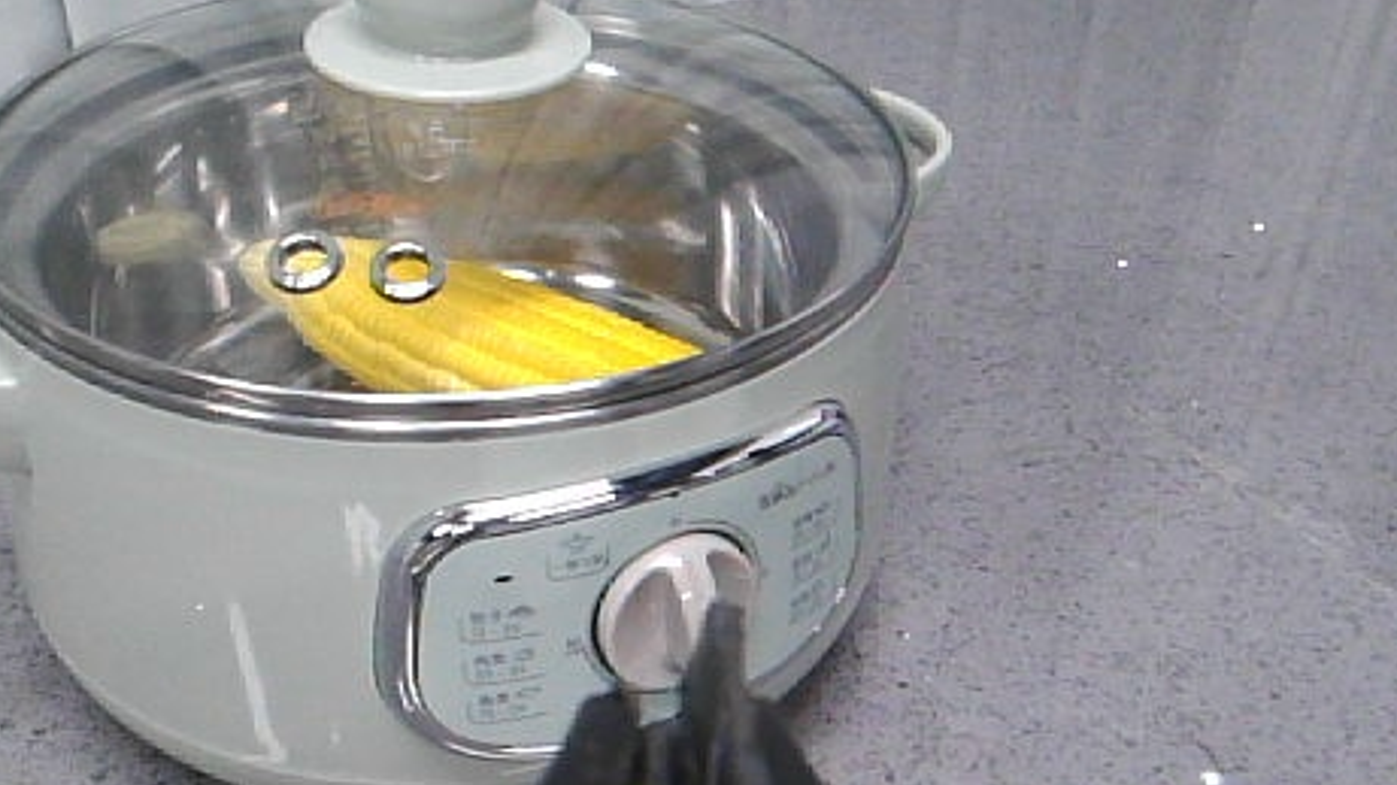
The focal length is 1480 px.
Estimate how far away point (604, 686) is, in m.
0.330
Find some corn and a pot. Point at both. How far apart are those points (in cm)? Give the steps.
Corn: at (492, 331), depth ≈ 40.2 cm
Pot: at (350, 589), depth ≈ 31.2 cm
Difference across the image ≈ 6.5 cm
Depth difference = 40.2 - 31.2 = 9.0 cm
Straight-line distance = √(difference across the image² + depth difference²) = √(6.5² + 9.0²) = 11.1 cm
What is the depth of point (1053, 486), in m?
0.510
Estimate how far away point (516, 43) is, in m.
0.359
